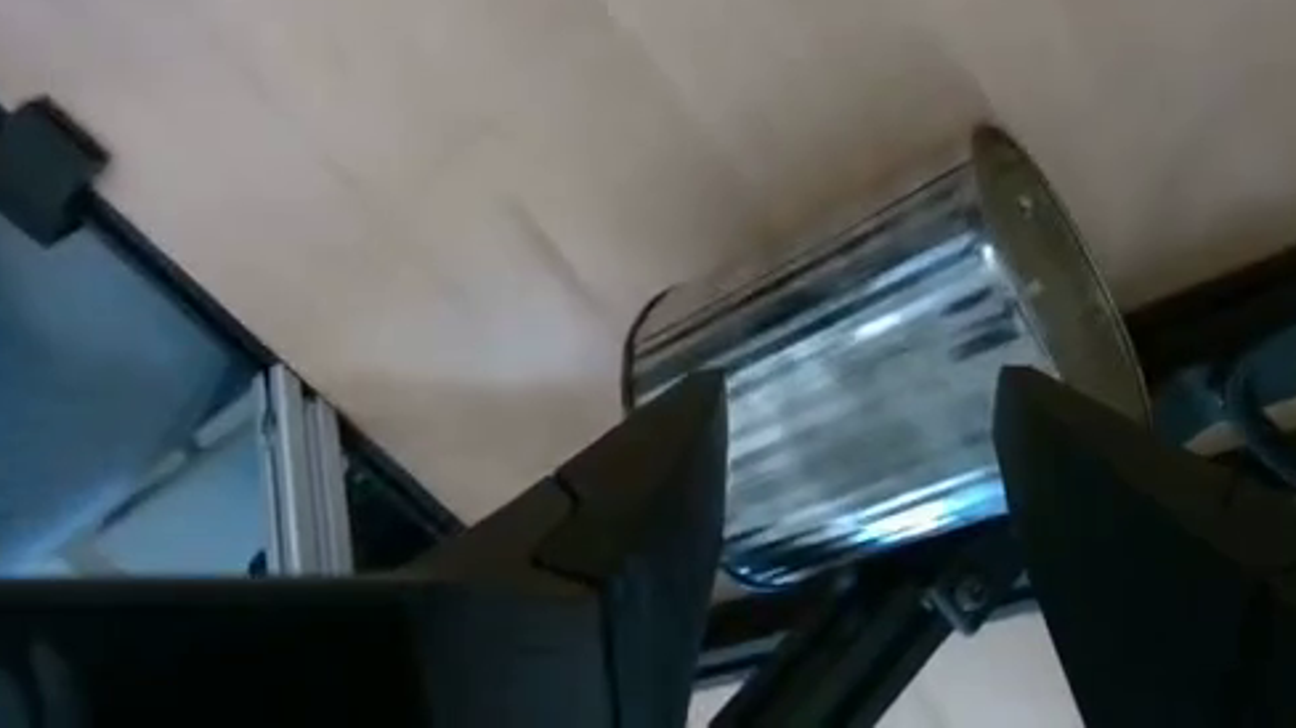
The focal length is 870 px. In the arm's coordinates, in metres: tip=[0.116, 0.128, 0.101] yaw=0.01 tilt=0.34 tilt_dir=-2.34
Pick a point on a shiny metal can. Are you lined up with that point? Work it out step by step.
Shiny metal can: at (853, 399)
Spot straight below the gripper: (921, 155)
Offset right in the image: about -0.006 m
Offset up in the image: about -0.038 m
Image right, in the arm's axes = (cos(yaw), sin(yaw)) = (cos(0.01), sin(0.01)) = (1.000, 0.010)
Image up, in the arm's axes = (-sin(yaw), cos(yaw)) = (-0.010, 1.000)
Move = offset right * image right + offset up * image up = -0.006 * (1.000, 0.010) + (-0.038) * (-0.010, 1.000) = (-0.006, -0.038) m
Target = tip + move = (0.116, 0.128) + (-0.006, -0.038) = (0.110, 0.090) m
Length of the move = sqrt((-0.006)^2 + (-0.038)^2) = 0.038 m
Lined up (within 0.02 m)? 0.038 >= 0.02, so no
